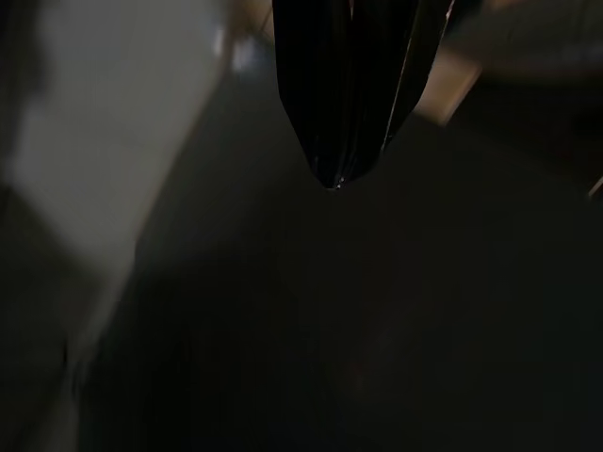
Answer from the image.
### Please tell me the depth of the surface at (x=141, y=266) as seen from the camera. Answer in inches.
35.6

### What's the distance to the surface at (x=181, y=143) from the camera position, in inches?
32.8

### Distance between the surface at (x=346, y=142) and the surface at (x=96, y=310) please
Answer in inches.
41.2

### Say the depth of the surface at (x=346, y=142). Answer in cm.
8.8

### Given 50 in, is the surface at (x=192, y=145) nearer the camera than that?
yep

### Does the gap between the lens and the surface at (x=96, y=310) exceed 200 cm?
nope

